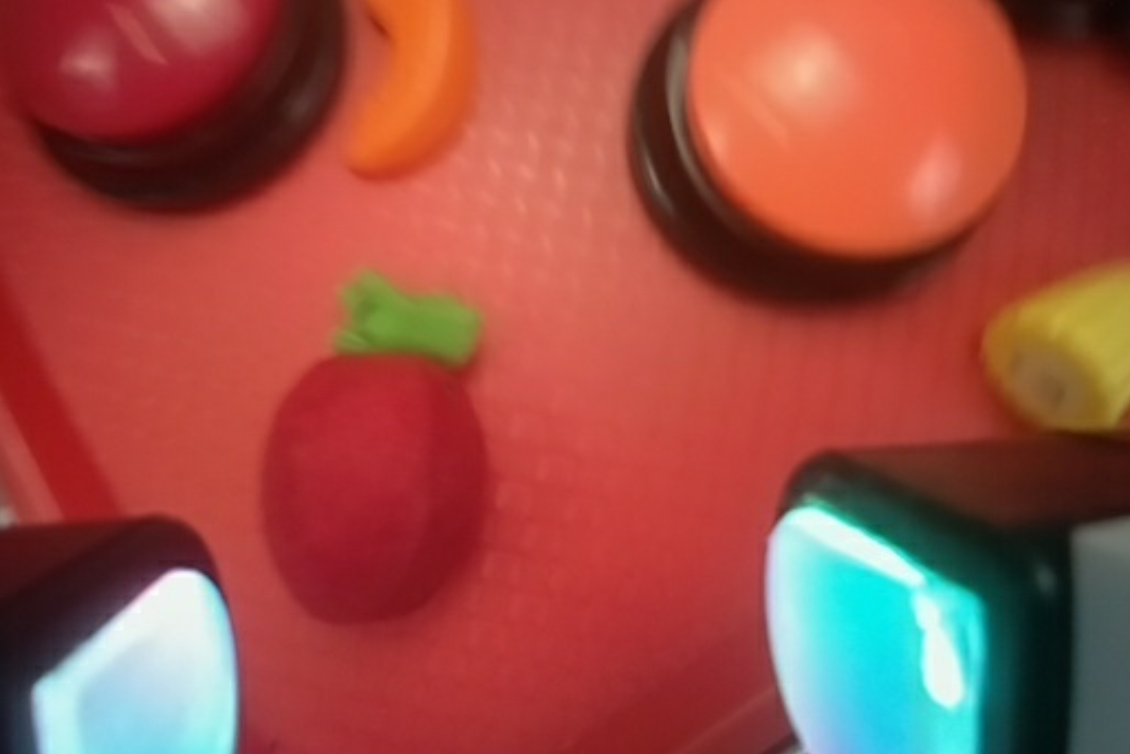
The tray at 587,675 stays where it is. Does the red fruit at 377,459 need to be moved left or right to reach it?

right

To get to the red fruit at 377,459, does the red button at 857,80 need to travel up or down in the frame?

down

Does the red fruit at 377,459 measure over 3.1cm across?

yes

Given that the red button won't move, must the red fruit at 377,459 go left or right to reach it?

right

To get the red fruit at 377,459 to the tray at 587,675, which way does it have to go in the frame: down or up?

down

